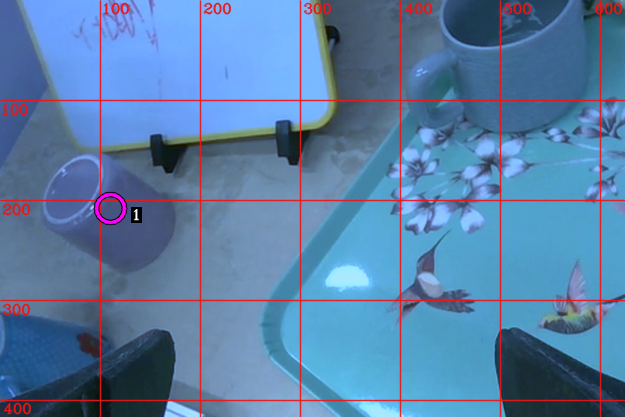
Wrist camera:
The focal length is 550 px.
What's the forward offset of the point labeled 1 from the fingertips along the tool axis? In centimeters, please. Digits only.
26

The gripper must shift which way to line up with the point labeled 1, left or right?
left

